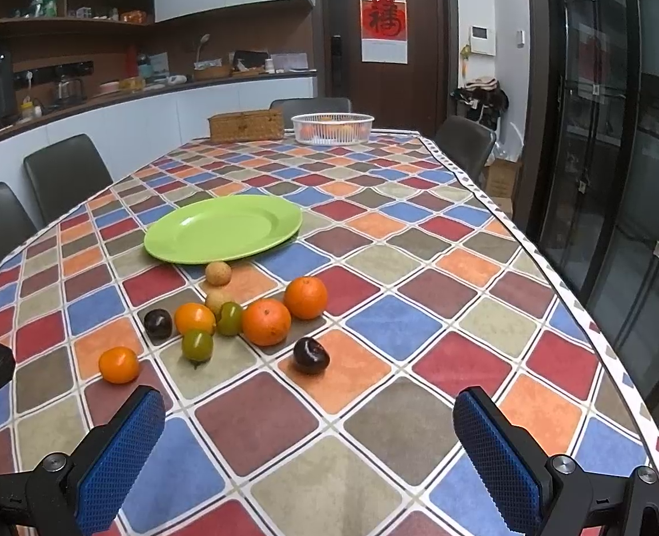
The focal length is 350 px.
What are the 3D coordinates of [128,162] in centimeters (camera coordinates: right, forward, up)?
(-100.6, 152.0, 55.0)

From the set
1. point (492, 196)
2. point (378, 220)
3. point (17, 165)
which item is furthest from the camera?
point (492, 196)

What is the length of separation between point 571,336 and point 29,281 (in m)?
0.696

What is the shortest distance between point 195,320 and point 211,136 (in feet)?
3.326

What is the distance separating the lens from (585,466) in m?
0.171

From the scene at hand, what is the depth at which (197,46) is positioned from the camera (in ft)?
6.601

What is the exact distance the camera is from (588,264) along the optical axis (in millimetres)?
1376

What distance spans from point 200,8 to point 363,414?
2379mm

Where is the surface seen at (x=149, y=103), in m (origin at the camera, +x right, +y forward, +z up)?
(-0.999, 1.646, 0.946)

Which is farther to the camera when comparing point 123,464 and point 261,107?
point 261,107

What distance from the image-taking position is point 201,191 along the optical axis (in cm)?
65.4

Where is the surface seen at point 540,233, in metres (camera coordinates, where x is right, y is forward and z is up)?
(1.297, 1.880, 0.222)

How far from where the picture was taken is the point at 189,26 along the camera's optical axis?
6.309 feet

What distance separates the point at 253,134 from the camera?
111.2 cm

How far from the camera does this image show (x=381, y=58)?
87.45 inches

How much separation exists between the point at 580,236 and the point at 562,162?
445 millimetres

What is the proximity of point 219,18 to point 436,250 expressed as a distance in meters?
2.358

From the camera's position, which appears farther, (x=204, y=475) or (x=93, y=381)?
(x=93, y=381)

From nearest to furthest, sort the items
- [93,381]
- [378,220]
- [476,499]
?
1. [476,499]
2. [93,381]
3. [378,220]

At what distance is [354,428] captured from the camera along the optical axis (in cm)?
21.9

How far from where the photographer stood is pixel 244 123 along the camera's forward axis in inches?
43.14

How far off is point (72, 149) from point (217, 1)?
136.0cm

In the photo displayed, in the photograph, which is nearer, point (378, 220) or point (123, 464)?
point (123, 464)
